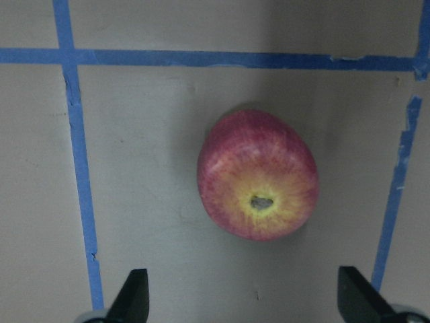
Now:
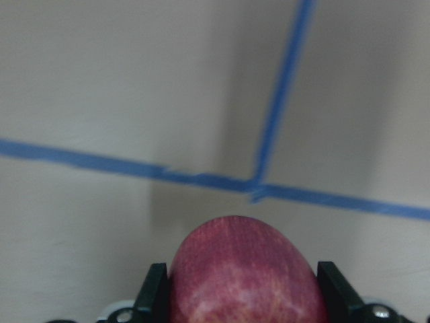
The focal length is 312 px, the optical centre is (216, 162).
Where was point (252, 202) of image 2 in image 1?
[419, 79]
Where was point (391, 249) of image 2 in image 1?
out of view
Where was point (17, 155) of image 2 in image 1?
[199, 63]
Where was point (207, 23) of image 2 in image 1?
out of view
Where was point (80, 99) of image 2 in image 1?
out of view
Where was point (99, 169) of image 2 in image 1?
[270, 65]
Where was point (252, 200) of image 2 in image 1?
[419, 77]
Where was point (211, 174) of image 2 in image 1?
[376, 55]
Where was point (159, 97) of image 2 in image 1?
out of view
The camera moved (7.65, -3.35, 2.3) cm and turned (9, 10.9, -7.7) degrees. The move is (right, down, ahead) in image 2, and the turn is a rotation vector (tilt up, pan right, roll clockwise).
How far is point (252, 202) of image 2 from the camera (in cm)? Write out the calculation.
Match in image 1: (419, 79)
Lens distortion: small
Without the rotation = (419, 79) rotated by (-9, -10.9, 7.7) degrees = (345, 156)
Shift in x = 345 - 252 = 93 px
Pixels from centre = 345 - 216 = 129 px
Depth = (focal length · move right - pixels from centre · move ahead) / shift = (312 · 7.65 - 129 · 2.3) / 93 = (2386.8 - 296.7) / 93 = 2090.1 / 93 = 22.5 cm
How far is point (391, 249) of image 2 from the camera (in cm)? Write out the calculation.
Match in image 1: out of view, so can't triangulate
Depth ≈ 25.2 cm
